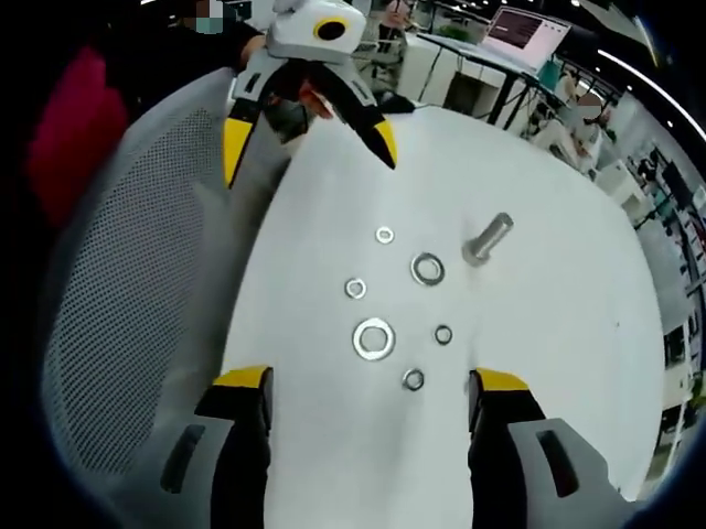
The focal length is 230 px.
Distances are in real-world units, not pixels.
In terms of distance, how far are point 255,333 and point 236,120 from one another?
16.9cm

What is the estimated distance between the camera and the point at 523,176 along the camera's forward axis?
1.122 ft

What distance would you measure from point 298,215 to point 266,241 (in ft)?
0.150

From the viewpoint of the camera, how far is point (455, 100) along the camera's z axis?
1.614 m

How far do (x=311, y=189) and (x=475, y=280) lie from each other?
0.213 metres

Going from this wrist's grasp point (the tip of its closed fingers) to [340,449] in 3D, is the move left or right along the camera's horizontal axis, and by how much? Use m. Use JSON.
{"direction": "left", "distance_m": 0.021}

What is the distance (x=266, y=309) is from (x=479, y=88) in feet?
7.642

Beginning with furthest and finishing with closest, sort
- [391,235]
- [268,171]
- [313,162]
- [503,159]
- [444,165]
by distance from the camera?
[503,159], [444,165], [313,162], [268,171], [391,235]

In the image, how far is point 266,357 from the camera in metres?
0.175

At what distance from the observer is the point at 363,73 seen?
185.2 centimetres

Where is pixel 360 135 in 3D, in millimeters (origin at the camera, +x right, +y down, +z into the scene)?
(-1, -124, 190)

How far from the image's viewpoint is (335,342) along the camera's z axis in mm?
188

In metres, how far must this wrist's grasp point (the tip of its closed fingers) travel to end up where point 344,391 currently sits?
0.060

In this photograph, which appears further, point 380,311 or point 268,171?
point 268,171

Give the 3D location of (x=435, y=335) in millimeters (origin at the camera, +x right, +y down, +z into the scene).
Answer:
(66, 59, 197)

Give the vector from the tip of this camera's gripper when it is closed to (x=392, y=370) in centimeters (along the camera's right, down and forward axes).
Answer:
(2.2, 2.2, 5.6)

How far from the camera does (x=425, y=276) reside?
0.223m

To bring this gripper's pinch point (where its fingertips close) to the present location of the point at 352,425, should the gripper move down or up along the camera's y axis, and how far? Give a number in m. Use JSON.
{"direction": "down", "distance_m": 0.063}

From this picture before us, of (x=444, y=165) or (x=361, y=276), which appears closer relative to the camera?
(x=361, y=276)

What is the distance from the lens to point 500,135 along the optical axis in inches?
16.26

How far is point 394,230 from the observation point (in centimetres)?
24.4

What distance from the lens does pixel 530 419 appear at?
0.174ft

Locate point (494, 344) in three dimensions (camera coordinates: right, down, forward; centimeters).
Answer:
(13.2, 7.4, 19.8)

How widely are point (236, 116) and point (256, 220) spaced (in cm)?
14.9

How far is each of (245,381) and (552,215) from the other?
47.0 cm

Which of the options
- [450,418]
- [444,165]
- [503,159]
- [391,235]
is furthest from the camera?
[503,159]

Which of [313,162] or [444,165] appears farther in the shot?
[444,165]
